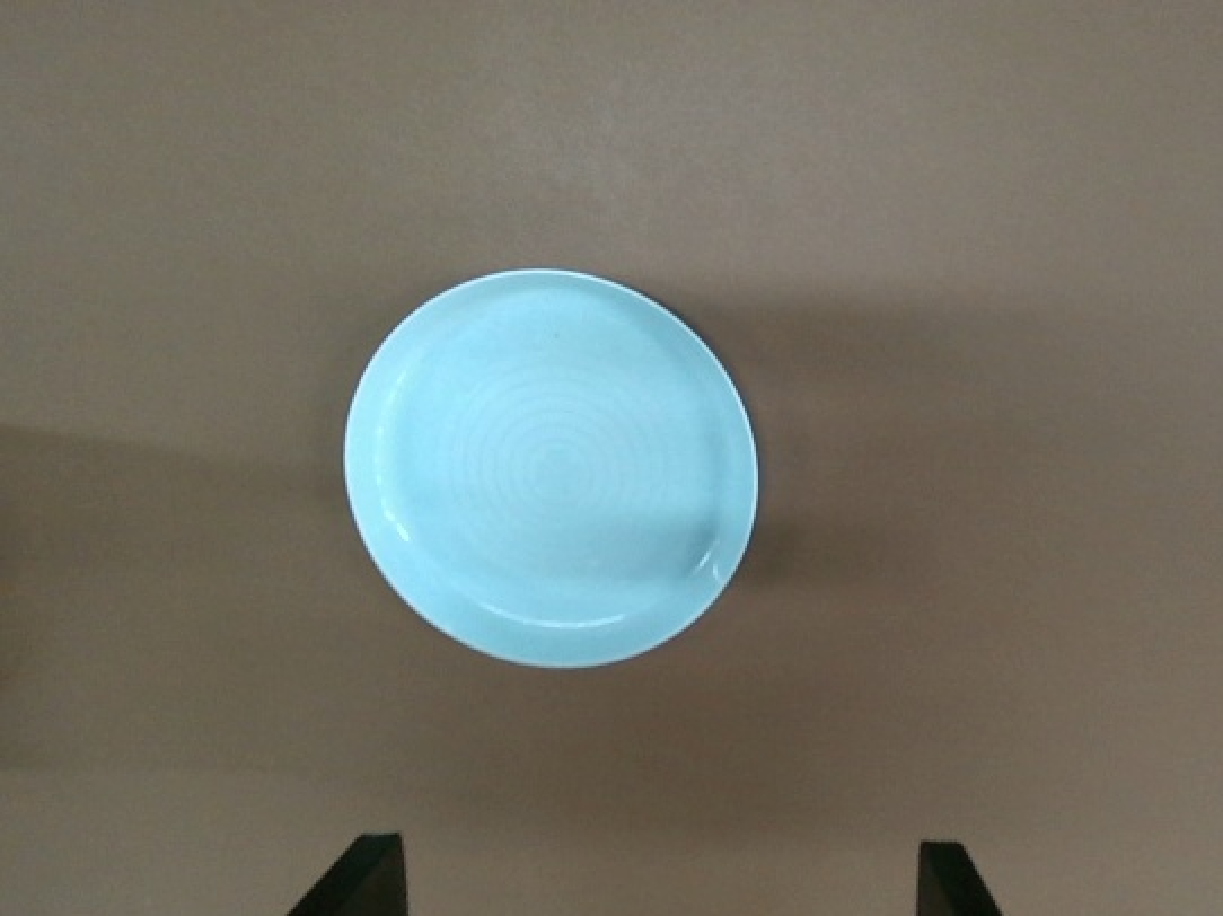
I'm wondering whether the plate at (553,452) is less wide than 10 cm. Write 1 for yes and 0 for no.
0
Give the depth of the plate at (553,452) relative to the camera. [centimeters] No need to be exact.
41 cm.
